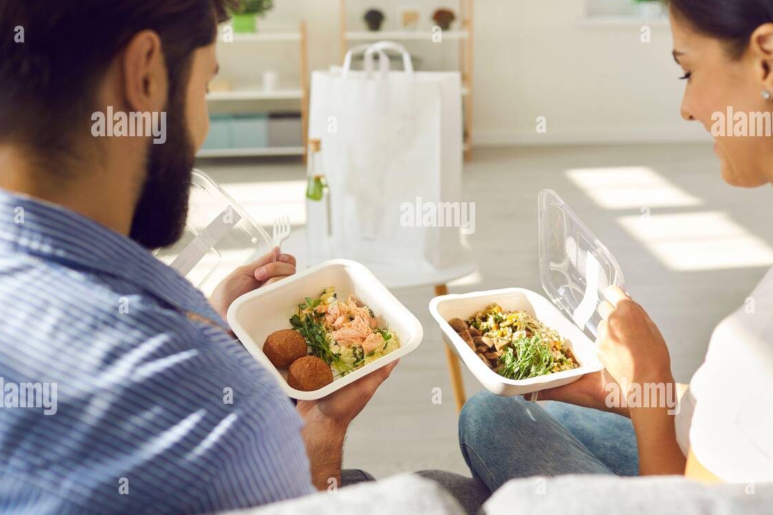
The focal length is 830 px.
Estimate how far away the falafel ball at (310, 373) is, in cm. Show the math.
Endpoints: (286, 378), (333, 378)
Physical size ≈ 6.7 cm
Apparent size = 333 − 286 = 47 px
Depth = focal length × physical size ÷ apparent size = 830 × 6.7 ÷ 47 = 118.3 cm
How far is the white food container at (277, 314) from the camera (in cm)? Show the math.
Endpoints: (257, 361), (391, 293)
Physical size ≈ 24.4 cm
Apparent size = √((391 − 257)² + (361 − 293)²) = 150 px
Depth = focal length × physical size ÷ apparent size = 830 × 24.4 ÷ 150 = 135.0 cm
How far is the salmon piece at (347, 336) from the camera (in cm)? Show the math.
Endpoints: (331, 333), (368, 334)
Physical size ≈ 5.7 cm
Apparent size = √((368 − 331)² + (334 − 333)²) = 37 px
Depth = focal length × physical size ÷ apparent size = 830 × 5.7 ÷ 37 = 127.9 cm
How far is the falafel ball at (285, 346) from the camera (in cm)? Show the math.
Endpoints: (268, 359), (302, 335)
Physical size ≈ 6.1 cm
Apparent size = √((302 − 268)² + (359 − 335)²) = 42 px
Depth = focal length × physical size ÷ apparent size = 830 × 6.1 ÷ 42 = 120.5 cm
